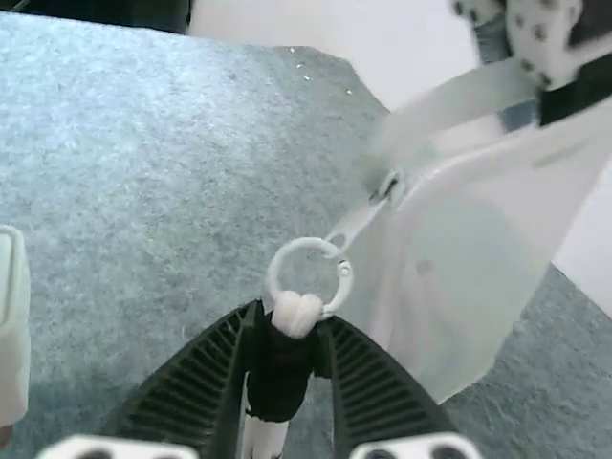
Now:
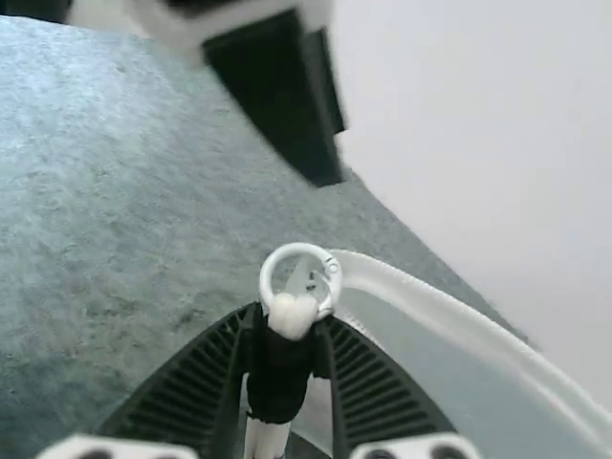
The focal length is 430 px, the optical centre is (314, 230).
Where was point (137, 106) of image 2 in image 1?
[246, 113]
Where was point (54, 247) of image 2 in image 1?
[156, 256]
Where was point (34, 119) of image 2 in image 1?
[148, 124]
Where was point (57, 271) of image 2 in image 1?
[158, 283]
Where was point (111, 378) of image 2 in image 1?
hidden
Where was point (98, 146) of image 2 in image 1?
[206, 154]
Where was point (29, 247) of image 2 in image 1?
[133, 255]
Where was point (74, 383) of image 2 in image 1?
hidden
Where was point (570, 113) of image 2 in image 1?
out of view
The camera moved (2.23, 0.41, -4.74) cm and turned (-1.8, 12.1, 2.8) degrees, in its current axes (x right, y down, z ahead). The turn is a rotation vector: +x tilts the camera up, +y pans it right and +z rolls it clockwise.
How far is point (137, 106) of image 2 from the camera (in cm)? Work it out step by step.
Same point in image 1: (246, 113)
Lens distortion: small
Corrected for the turn = (246, 113) rotated by (1.8, -12.1, -2.8) degrees = (141, 97)
Parallax in y = 97 - 106 = -9 px, too small to triangulate
Estimated depth ≈ 47.9 cm
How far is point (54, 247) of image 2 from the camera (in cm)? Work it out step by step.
Same point in image 1: (156, 256)
Lens distortion: small
Corrected for the turn = (156, 256) rotated by (1.8, -12.1, -2.8) degrees = (44, 255)
Parallax in x = 44 - 54 = -10 px
Pixels from centre = 44 - 314 = -270 px
Depth = (focal length × move right - pixels from centre × move ahead) / parallax = (430 × 2.23 - (-270) × (-4.74)) / (-10) = (958.9 - 1279.8) / (-10) = -320.9 / (-10) = 32.1 cm
